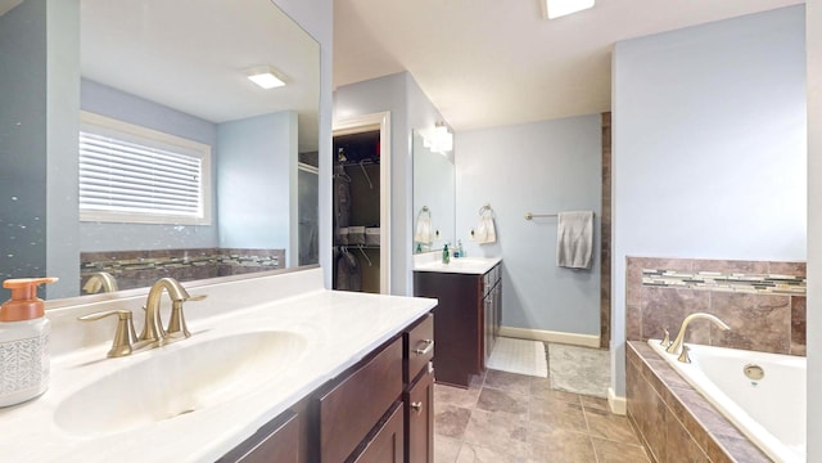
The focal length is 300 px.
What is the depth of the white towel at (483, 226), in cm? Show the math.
Endpoints: (485, 209), (485, 244)
Actual span ≈ 36.2 cm
Apparent span = 244 - 209 = 35 px
Depth = focal length * actual span / apparent span = 300 * 36.2 / 35 = 310.3 cm
